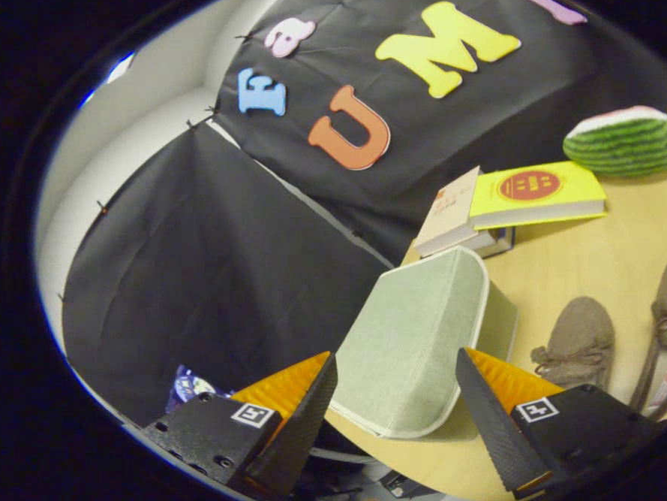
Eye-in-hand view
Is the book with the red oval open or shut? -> Shut
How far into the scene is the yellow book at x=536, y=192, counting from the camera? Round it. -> around 13 inches
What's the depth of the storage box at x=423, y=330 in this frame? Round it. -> around 9 inches
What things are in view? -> Books, a pale green box, brown shoes, a watermelon-like object, foam letters, black cloth, gripper fingers
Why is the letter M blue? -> The letter M is not blue; it is yellow.
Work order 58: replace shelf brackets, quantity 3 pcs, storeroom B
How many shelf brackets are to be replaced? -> 3 pcs
